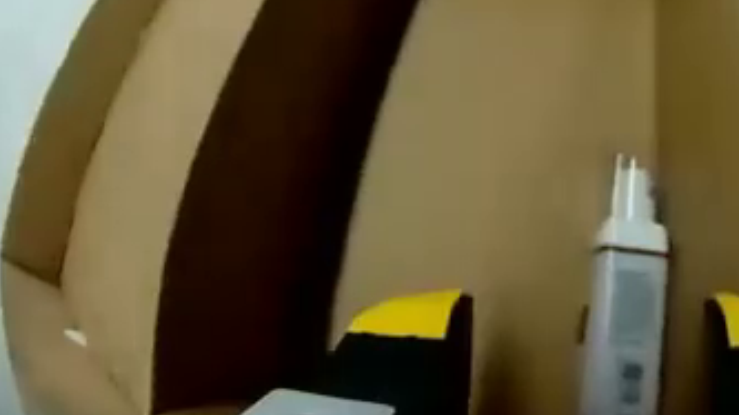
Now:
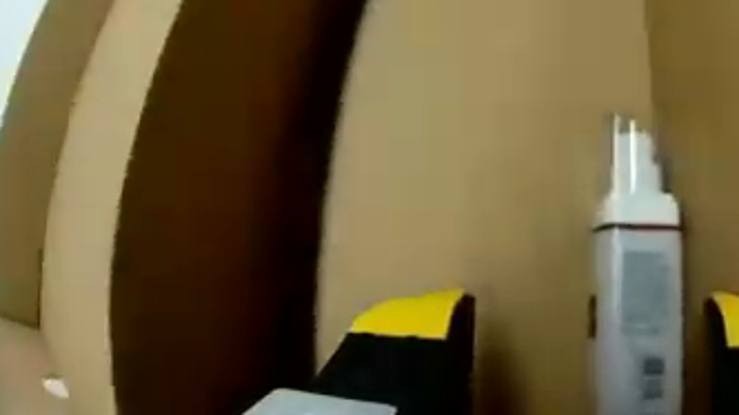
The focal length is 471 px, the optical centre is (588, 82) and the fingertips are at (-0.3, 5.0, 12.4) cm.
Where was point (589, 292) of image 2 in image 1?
[583, 303]
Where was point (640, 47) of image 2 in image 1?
[647, 94]
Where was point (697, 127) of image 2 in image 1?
[689, 168]
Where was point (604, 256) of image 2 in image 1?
[599, 274]
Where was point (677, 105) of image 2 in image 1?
[674, 147]
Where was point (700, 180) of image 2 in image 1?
[687, 214]
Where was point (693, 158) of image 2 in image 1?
[683, 194]
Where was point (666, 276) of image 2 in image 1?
[652, 296]
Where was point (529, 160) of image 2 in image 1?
[540, 185]
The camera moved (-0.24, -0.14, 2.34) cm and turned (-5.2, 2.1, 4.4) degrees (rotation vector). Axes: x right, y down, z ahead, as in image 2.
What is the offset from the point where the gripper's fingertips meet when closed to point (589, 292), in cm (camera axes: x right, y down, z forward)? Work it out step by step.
Match in image 1: (583, 303)
Lens distortion: too large to triangulate
Estimated depth: about 15.9 cm
Right of the camera: about 0.0 cm
Down from the camera: about 7.6 cm
Offset = (right, down, depth) - fingertips = (0.0, 7.6, 15.9) - (-0.3, 5.0, 12.4) = (0.3, 2.6, 3.5) cm
Would the fingertips close on that exact spot? no
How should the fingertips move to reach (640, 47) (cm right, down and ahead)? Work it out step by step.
Match in image 1: (647, 94)
Lens distortion: too large to triangulate
Estimated depth: about 20.9 cm
Right of the camera = (x - centre x) * depth / focal length = (640 - 588) * 20.9 / 471 = 2.3 cm
Down from the camera = (y - centre y) * depth / focal length = (47 - 82) * 20.9 / 471 = -1.6 cm
Offset = (right, down, depth) - fingertips = (2.3, -1.6, 20.9) - (-0.3, 5.0, 12.4) = (2.6, -6.6, 8.5) cm
Would the fingertips close on that exact spot? no
